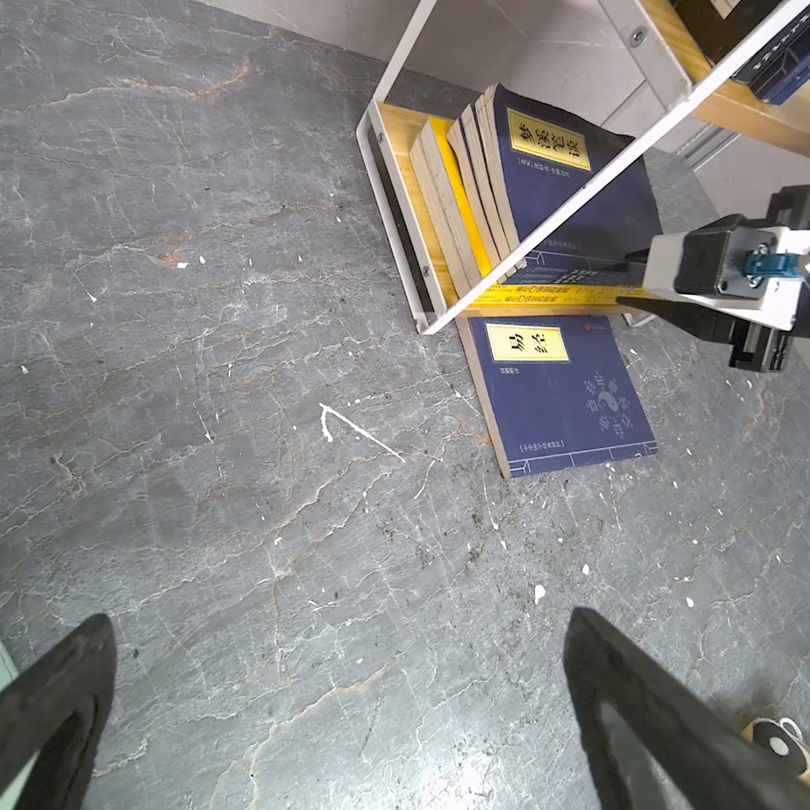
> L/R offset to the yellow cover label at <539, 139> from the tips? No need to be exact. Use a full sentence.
The sideways correction needed to align the end effector with the yellow cover label at <539, 139> is 155 mm to the right.
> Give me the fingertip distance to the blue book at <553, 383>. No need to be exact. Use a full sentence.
The separation between the fingertips and the blue book at <553, 383> measures 353 mm.
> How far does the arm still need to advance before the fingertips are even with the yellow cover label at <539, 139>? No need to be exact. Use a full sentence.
In the gripper's forward direction, the gap from the tips to the yellow cover label at <539, 139> measures 324 mm.
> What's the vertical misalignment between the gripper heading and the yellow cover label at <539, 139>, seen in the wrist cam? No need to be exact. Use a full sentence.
The TCP, moving up or down in the tool frame to center on the yellow cover label at <539, 139>, needs to go 89 mm up.
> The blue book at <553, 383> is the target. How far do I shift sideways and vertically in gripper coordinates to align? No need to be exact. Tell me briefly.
Go 186 mm to the right and 87 mm down.
